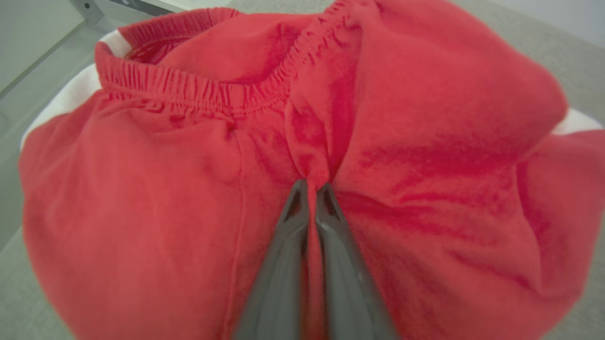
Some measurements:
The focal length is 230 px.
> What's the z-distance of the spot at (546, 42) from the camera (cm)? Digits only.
14.5
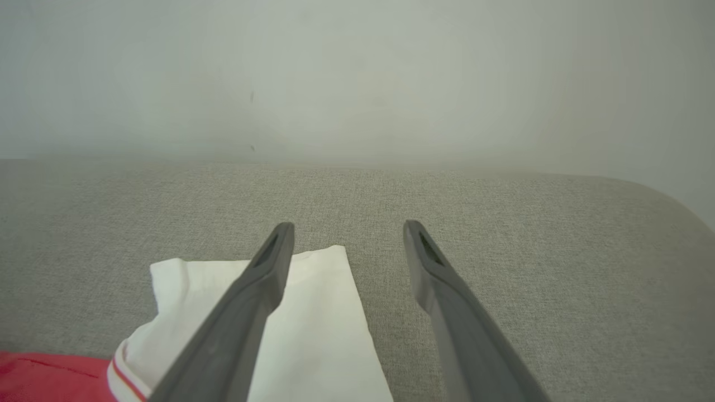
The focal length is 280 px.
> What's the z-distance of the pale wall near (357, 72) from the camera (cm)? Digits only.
34.7
